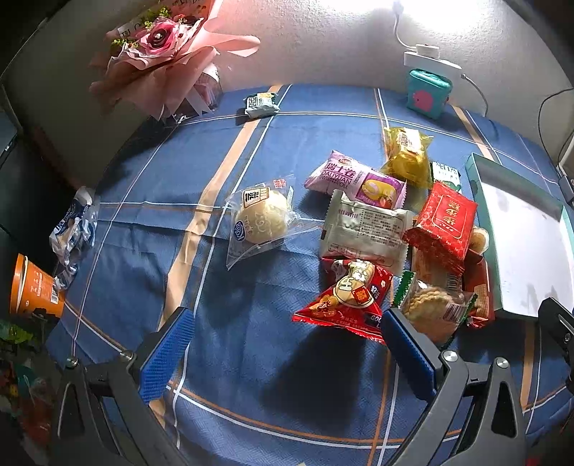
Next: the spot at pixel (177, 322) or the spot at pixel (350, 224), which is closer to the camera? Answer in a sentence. The closer one is the spot at pixel (177, 322).
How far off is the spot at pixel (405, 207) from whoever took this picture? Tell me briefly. About 23.2 cm from the camera.
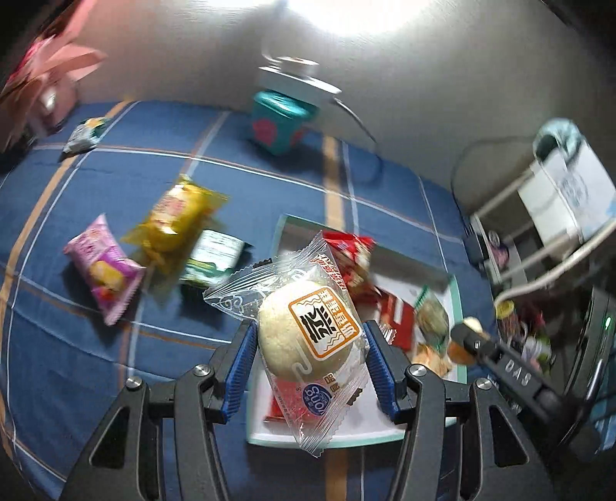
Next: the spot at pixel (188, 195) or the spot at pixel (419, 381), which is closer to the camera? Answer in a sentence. The closer one is the spot at pixel (419, 381).
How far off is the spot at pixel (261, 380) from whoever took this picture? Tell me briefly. About 20.1 cm from the camera.
